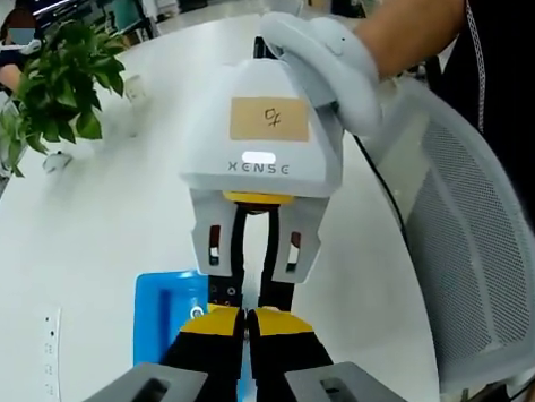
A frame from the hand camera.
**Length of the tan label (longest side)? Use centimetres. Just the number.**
2.5

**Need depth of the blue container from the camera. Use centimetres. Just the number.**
29.4

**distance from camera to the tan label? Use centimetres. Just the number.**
7.6

